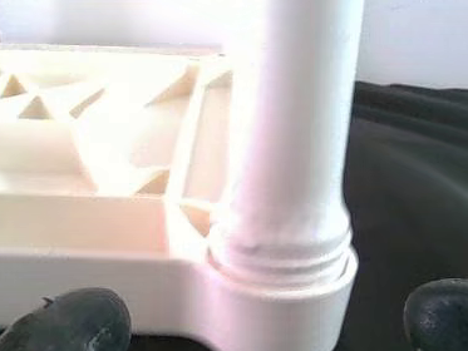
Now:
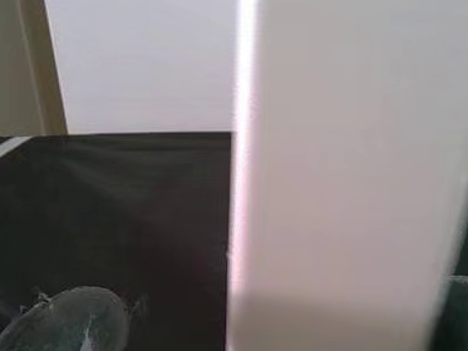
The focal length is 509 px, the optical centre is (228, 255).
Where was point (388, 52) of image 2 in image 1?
out of view
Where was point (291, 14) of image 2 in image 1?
out of view
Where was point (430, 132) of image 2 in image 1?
out of view
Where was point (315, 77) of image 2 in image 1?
out of view
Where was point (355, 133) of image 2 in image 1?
out of view
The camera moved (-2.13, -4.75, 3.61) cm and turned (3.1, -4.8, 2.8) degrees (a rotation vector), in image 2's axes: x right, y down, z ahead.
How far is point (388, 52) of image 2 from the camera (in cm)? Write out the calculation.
Same point in image 1: out of view, so can't triangulate
Depth: about 6.6 cm
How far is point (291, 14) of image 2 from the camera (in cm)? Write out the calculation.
Same point in image 1: out of view, so can't triangulate
Depth: about 6.5 cm
